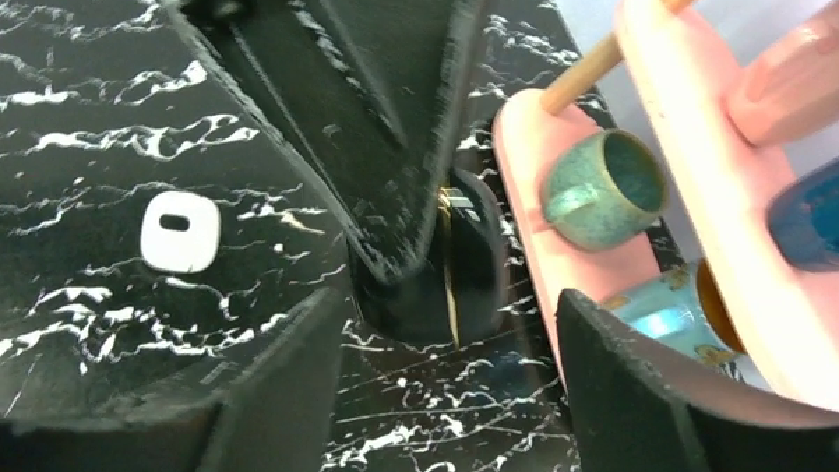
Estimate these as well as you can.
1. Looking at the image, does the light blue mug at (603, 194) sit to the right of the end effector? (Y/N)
Y
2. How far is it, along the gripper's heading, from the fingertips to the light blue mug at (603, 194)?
245 millimeters from the fingertips.
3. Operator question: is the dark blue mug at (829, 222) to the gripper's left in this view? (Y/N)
N
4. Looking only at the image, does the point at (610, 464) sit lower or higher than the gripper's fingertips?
The point at (610, 464) is lower in the image.
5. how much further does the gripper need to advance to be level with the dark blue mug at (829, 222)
About 161 millimeters along the axis.
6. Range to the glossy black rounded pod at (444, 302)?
It's roughly 150 millimeters from the lens.
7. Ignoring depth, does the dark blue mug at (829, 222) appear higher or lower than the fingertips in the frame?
In the frame, the dark blue mug at (829, 222) appears higher than the fingertips.
